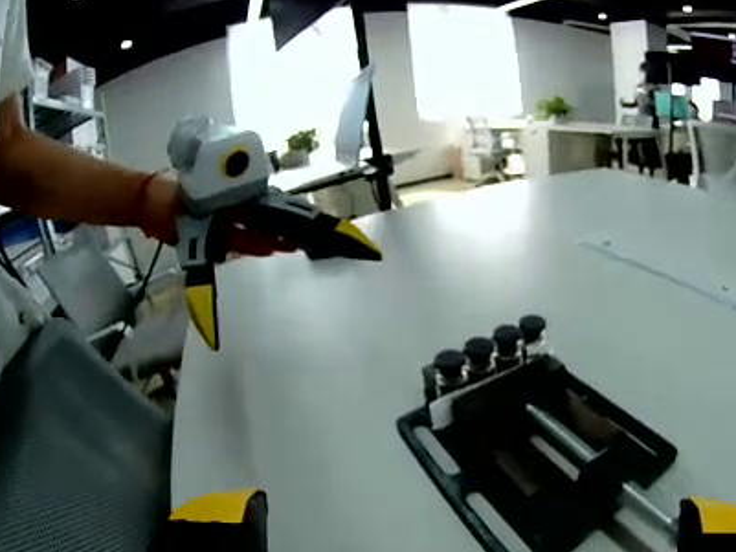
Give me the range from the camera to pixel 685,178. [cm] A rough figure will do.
Approximately 308 cm.

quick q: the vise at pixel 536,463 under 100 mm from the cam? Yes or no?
no

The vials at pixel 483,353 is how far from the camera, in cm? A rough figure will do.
Maybe 23 cm.

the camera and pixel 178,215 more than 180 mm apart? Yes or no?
yes

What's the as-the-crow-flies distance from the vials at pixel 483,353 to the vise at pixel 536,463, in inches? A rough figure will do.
Around 3 in.

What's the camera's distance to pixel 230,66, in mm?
Its depth is about 3687 mm.

